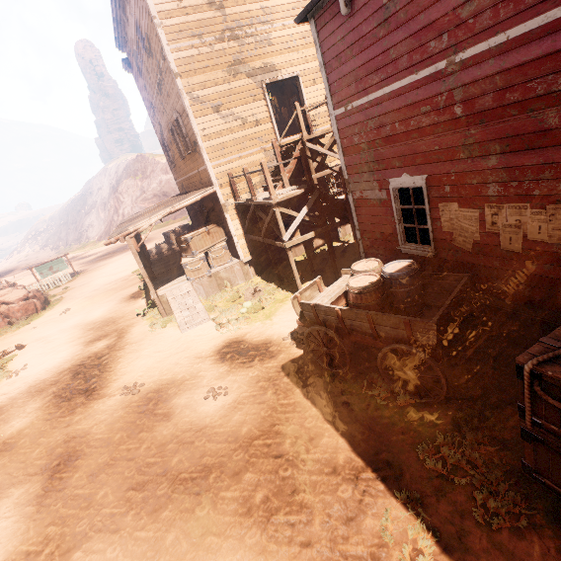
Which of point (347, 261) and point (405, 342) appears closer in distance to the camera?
point (405, 342)

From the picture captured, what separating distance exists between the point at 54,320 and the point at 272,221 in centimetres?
1489

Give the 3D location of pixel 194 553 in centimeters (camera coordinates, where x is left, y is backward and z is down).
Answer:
(120, -434, 375)

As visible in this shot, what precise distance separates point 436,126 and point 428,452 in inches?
207

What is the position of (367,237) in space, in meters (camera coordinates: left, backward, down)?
(-2.30, -8.47, -1.14)

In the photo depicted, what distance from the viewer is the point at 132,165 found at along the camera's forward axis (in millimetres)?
60423

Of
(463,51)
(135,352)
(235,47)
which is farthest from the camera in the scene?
(235,47)

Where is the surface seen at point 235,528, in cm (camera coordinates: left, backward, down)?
(64, -449, 352)

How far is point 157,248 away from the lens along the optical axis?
77.8ft

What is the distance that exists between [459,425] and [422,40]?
6068 millimetres

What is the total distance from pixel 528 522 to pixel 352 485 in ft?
6.56

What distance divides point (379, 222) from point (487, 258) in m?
2.62

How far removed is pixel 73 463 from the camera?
660cm

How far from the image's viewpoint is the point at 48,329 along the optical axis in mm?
16150

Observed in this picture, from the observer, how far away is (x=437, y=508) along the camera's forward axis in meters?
4.07

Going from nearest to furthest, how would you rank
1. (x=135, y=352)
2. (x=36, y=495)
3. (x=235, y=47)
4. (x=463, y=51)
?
(x=463, y=51), (x=36, y=495), (x=135, y=352), (x=235, y=47)

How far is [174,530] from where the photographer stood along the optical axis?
4709 mm

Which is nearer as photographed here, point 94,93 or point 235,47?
point 235,47

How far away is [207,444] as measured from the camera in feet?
19.8

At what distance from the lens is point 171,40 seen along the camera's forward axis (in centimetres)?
1069

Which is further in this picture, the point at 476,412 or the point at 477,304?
the point at 477,304

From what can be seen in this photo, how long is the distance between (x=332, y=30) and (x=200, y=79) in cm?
656

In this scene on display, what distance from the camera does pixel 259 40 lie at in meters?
11.9
